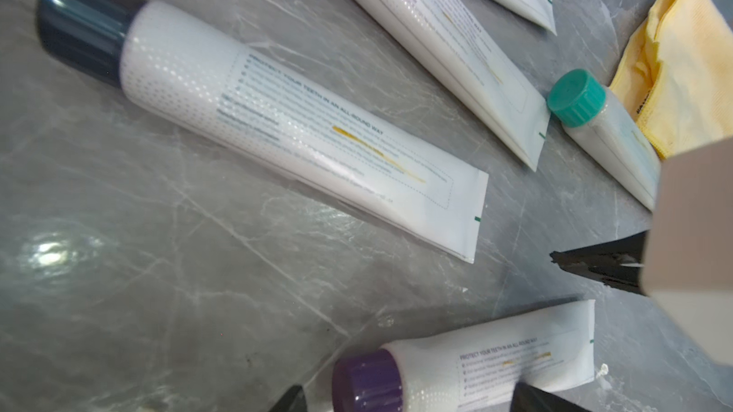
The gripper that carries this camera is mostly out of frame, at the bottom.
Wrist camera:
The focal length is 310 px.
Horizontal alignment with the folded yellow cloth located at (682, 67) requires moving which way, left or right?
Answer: right
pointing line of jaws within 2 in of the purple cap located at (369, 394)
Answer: Yes
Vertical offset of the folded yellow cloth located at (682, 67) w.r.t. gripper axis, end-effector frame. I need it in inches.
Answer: You need 3.3 in up.
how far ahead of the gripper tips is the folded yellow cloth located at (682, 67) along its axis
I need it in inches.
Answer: It's 9.6 in.
